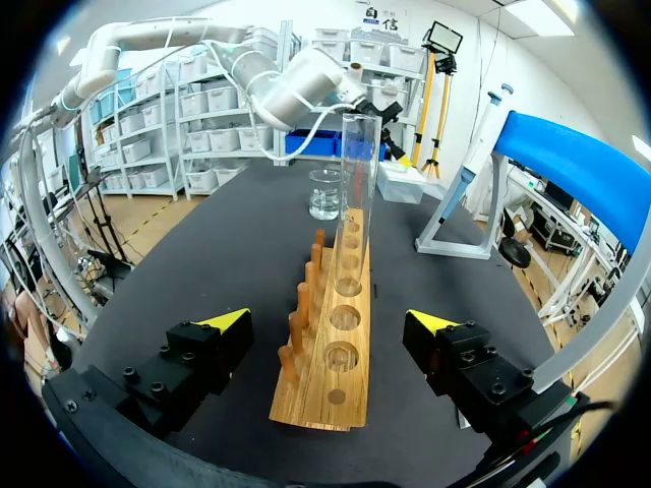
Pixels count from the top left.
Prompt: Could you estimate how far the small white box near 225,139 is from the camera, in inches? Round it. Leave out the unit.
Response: 67

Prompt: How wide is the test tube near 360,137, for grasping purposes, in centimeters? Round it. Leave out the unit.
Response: 2

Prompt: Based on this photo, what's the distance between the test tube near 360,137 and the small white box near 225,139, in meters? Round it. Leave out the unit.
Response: 2.07

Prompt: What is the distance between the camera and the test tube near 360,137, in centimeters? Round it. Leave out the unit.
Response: 10

